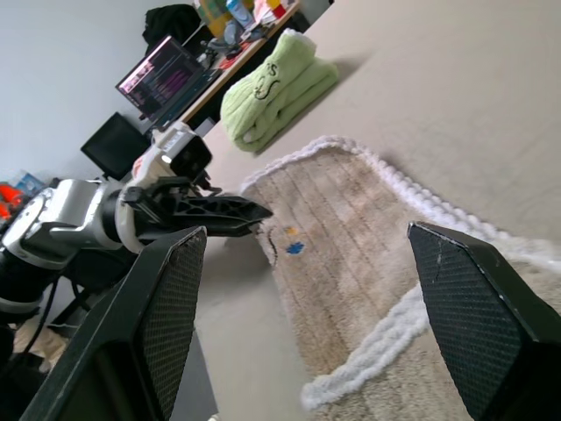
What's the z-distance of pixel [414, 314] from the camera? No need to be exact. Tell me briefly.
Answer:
Depth: 16 cm.
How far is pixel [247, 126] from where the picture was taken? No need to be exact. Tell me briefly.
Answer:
Looks like 43 cm.
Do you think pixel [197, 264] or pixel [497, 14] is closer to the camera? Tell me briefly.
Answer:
It's pixel [197, 264].
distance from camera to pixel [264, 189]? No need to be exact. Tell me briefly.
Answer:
33 cm.
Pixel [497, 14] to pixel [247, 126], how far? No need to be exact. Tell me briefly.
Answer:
Around 27 cm, point to point.
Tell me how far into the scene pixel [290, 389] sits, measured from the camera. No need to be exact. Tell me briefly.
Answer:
Looks like 18 cm.
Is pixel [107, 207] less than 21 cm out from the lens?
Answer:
no
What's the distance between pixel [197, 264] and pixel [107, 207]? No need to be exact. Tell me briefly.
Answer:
roughly 23 cm
